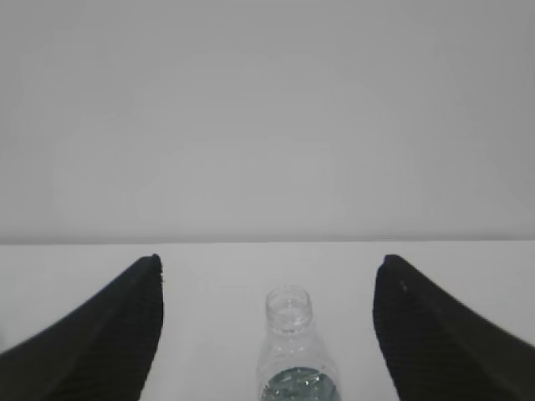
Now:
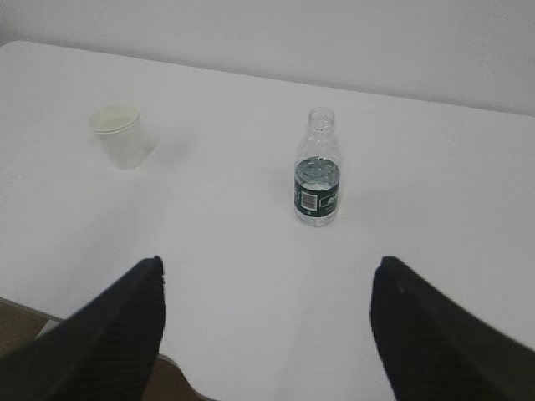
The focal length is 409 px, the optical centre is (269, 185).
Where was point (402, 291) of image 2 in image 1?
on the gripper
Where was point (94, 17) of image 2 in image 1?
out of view
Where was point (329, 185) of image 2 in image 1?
out of view
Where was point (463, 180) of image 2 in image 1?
hidden
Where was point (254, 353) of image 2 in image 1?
out of view
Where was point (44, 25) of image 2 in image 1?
out of view
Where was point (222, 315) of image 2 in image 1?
out of view
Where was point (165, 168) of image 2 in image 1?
out of view
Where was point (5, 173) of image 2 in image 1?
out of view
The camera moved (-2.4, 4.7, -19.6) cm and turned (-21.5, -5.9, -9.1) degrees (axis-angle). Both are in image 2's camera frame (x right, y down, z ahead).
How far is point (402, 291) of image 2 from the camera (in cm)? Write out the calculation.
Match in image 1: it moves with the camera, so can't triangulate
Depth ≈ 9.6 cm
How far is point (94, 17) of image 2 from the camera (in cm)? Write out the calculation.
Match in image 1: out of view, so can't triangulate
Depth ≈ 86.3 cm
